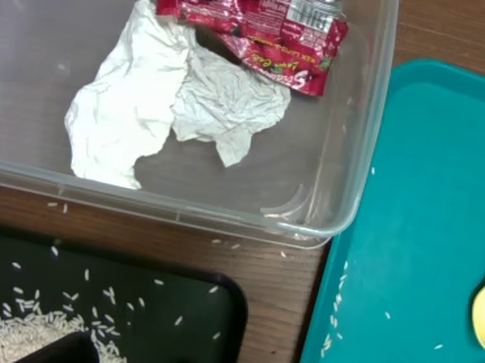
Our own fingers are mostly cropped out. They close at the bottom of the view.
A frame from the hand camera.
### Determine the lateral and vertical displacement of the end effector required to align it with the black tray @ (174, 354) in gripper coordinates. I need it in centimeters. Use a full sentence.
It's 9.0 centimetres to the left and 15.6 centimetres down in the gripper's frame.

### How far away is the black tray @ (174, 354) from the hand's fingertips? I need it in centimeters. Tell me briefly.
23.7 centimetres away.

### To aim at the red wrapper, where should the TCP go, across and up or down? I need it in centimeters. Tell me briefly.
About 1.5 centimetres to the left and 5.3 centimetres up.

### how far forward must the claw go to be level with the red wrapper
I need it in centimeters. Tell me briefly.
Close to 27.2 centimetres.

